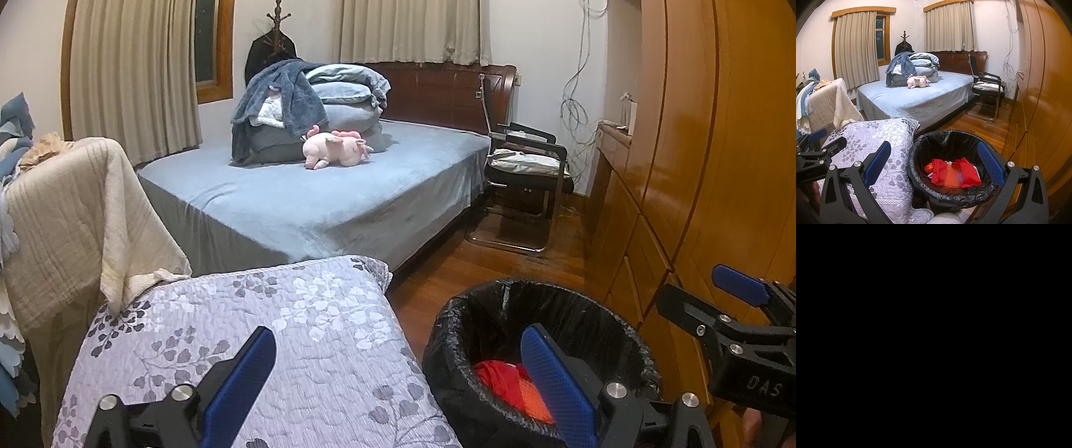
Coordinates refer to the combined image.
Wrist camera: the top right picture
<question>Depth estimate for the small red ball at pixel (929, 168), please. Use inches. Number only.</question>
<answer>15.9</answer>
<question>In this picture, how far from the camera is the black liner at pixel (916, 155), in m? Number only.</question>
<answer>0.364</answer>
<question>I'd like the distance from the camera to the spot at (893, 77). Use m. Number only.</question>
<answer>1.509</answer>
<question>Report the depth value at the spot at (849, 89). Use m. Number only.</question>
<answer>1.885</answer>
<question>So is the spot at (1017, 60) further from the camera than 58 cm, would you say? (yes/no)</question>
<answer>yes</answer>
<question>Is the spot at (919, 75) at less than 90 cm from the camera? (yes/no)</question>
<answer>no</answer>
